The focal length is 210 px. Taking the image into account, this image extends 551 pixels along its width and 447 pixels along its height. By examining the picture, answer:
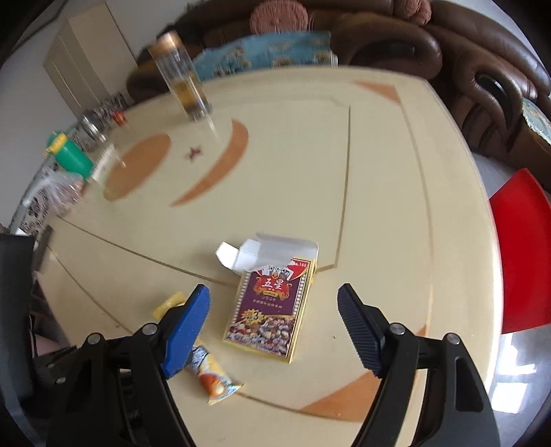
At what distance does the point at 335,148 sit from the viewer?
25.8cm

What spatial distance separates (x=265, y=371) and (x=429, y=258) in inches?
7.47

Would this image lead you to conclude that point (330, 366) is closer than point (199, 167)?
Yes

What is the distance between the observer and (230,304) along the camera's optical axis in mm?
193

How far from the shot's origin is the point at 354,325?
0.285 ft

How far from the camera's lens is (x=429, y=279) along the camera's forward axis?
15.9 centimetres

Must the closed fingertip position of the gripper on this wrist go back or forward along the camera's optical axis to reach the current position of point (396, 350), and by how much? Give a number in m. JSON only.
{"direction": "back", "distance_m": 0.072}

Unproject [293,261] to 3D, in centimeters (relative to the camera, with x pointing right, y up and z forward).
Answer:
(1.7, -2.4, 17.7)

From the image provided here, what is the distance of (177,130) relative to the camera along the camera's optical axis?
386mm

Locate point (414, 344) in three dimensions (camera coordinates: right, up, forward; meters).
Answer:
(0.053, -0.043, 0.059)

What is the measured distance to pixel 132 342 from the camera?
0.197 feet

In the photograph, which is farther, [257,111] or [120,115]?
[120,115]

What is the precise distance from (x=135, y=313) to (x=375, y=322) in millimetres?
259

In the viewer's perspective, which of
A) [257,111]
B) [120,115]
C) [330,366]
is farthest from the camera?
[120,115]

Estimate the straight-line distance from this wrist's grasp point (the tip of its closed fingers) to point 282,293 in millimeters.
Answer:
40

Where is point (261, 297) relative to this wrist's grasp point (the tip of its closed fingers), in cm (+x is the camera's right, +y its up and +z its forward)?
(-1.0, -1.7, 3.9)

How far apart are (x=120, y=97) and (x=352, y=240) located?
213.9 cm

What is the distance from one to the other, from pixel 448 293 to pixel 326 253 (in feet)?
0.45

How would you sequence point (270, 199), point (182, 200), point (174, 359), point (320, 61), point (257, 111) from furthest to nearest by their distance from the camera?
point (320, 61) → point (257, 111) → point (182, 200) → point (270, 199) → point (174, 359)

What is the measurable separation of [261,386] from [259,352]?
40mm

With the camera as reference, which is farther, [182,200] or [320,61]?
[320,61]

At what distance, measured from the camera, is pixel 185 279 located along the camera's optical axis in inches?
8.49

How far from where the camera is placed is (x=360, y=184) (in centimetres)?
22.4

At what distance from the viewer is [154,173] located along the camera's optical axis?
327 mm

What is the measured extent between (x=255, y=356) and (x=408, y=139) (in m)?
0.34

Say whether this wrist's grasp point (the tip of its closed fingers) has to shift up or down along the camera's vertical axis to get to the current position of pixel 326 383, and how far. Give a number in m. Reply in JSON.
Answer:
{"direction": "down", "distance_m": 0.091}

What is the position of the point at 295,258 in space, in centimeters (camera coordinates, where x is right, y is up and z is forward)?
(1.9, -2.2, 17.8)
